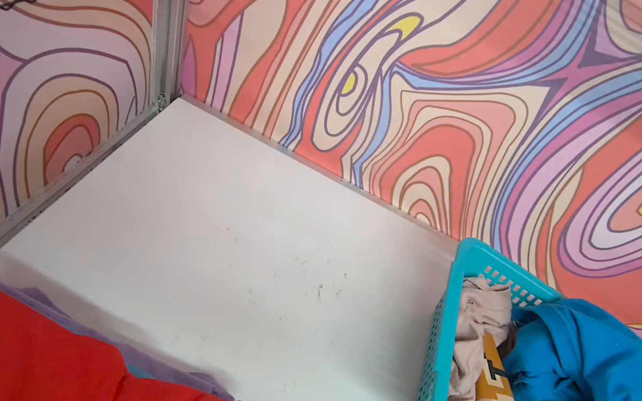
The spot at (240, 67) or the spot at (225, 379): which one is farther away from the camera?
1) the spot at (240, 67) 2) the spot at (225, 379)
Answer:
1
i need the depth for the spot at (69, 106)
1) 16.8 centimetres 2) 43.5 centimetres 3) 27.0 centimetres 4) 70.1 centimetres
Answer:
2
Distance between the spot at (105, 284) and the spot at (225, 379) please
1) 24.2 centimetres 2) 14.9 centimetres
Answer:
2
